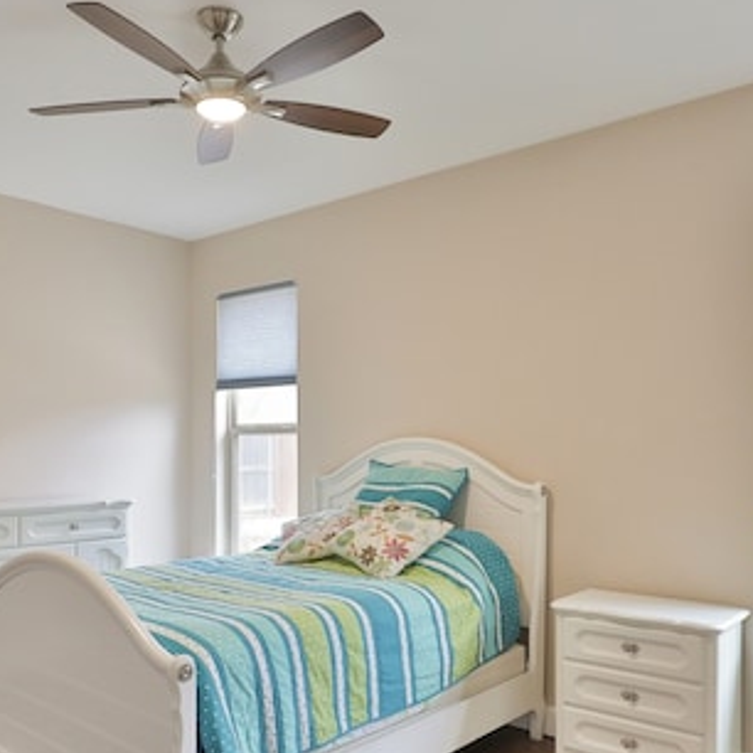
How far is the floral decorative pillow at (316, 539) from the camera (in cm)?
326.0
